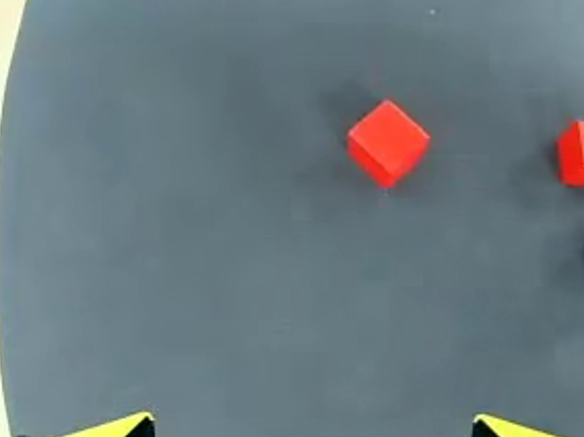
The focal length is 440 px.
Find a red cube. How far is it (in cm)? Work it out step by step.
Pixel: (384, 141)
Edges: (363, 119), (411, 168)
Size in pixels = sqrt((411 - 363)^2 + (168 - 119)^2) = 69 px
True size ≈ 3.5 cm
Depth = focal length * true size / size in pixels = 440 * 3.5 / 69 = 22.3 cm
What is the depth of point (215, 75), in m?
0.25
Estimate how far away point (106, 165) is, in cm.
25.0
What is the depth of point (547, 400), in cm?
21.0
